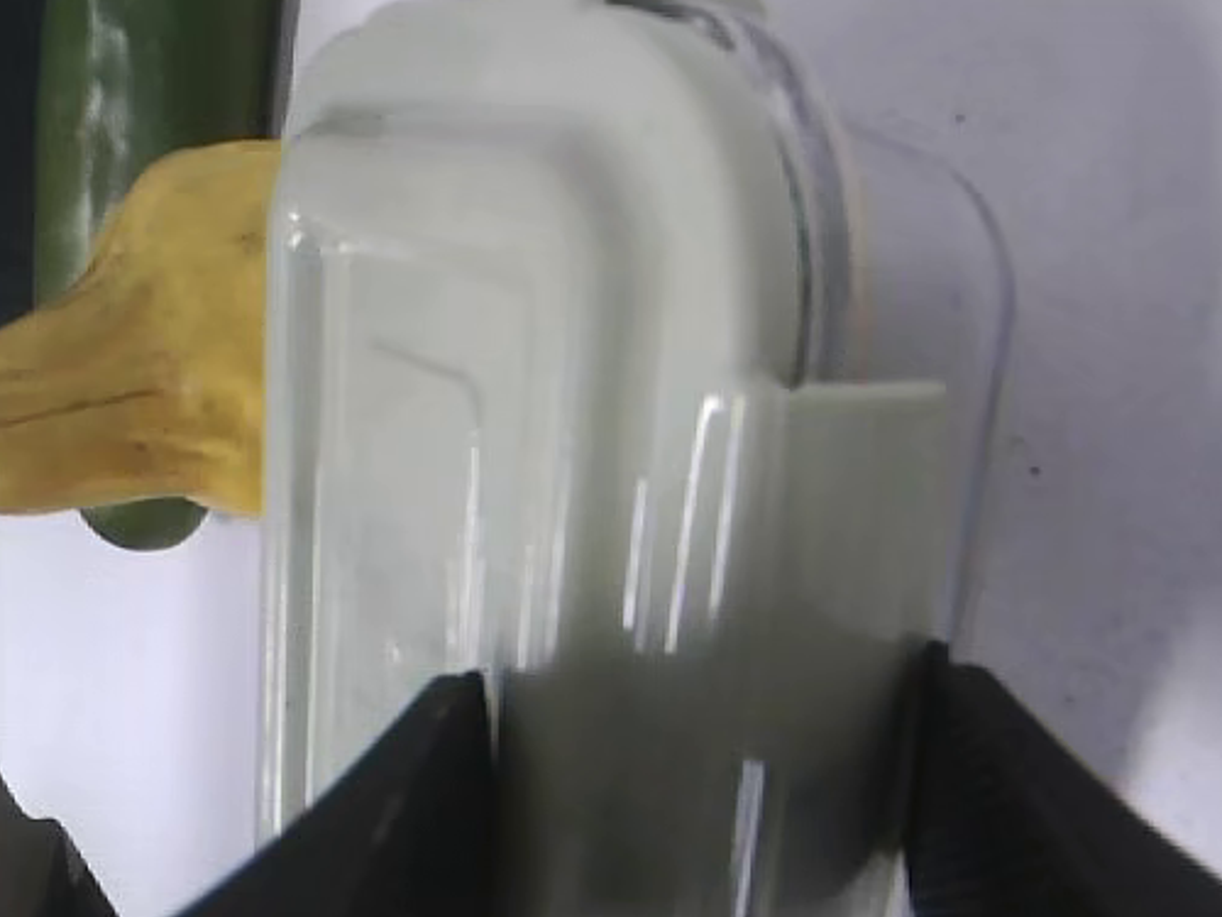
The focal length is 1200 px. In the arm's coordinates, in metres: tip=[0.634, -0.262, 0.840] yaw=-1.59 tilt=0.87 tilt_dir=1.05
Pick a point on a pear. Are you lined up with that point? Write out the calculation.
Pear: at (113, 375)
Spot straight below the gripper: (705, 752)
Error right in the image ≈ -0.116 m
Error up in the image ≈ 0.042 m
Image right, in the arm's axes = (cos(yaw), sin(yaw)) = (cos(-1.59), sin(-1.59)) = (-0.019, -1.000)
Image up, in the arm's axes = (-sin(yaw), cos(yaw)) = (1.000, -0.019)
Move = error right × image right + error up × image up = -0.116 × (-0.019, -1.000) + 0.042 × (1.000, -0.019) = (0.044, 0.115) m
Goal = tip + move = (0.634, -0.262) + (0.044, 0.115) = (0.678, -0.147) m
Distance to move = √(0.044² + 0.115²) = 0.123 m
Lined up (within 0.02 m)? 0.123 ≥ 0.02, so no
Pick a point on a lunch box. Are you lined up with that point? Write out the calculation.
Lunch box: at (592, 399)
Spot straight below the gripper: (705, 752)
Error right in the image ≈ 0.006 m (measured in the arm's xy plane; from this camera angle, the point appears left of the landing spot)
Error up in the image ≈ 0.035 m
Image right, in the arm's axes = (cos(yaw), sin(yaw)) = (cos(-1.59), sin(-1.59)) = (-0.019, -1.000)
Image up, in the arm's axes = (-sin(yaw), cos(yaw)) = (1.000, -0.019)
Move = error right × image right + error up × image up = 0.006 × (-0.019, -1.000) + 0.035 × (1.000, -0.019) = (0.035, -0.007) m
Goal = tip + move = (0.634, -0.262) + (0.035, -0.007) = (0.669, -0.269) m
Distance to move = √(0.035² + (-0.007)²) = 0.036 m
Lined up (within 0.02 m)? 0.036 ≥ 0.02, so no
